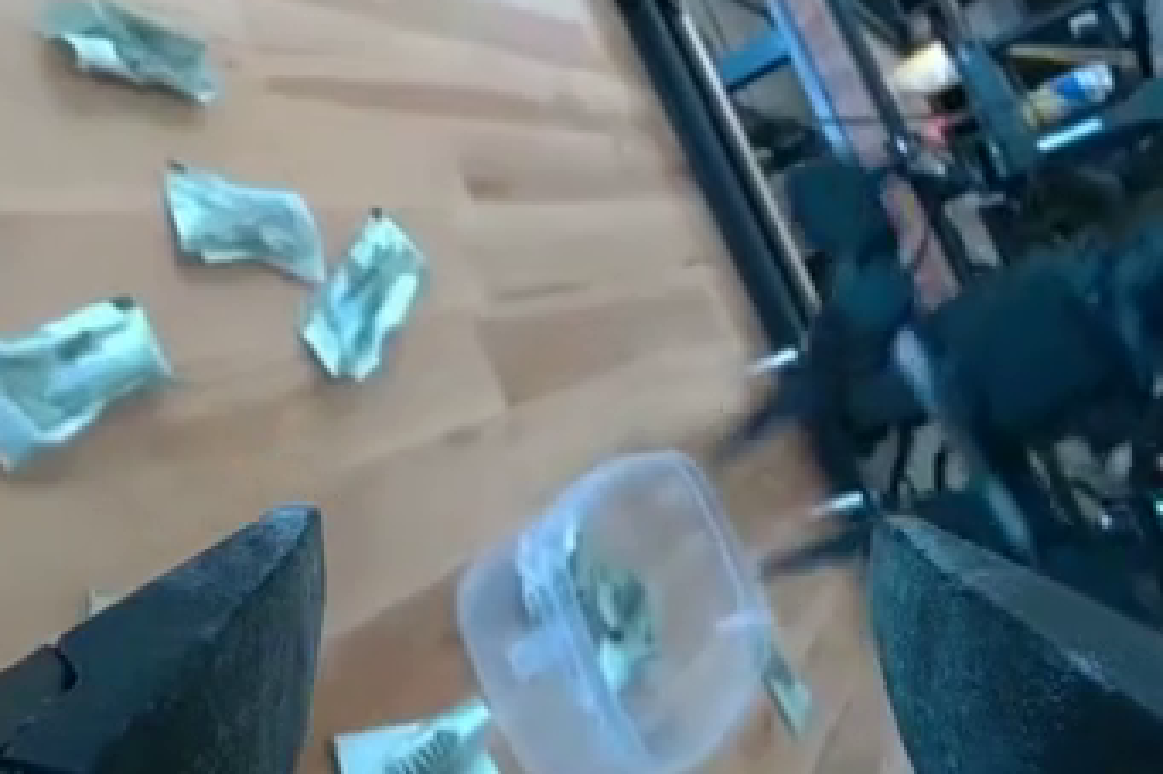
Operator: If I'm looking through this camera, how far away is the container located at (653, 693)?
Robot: 41.4 cm
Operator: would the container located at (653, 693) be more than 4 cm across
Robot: yes
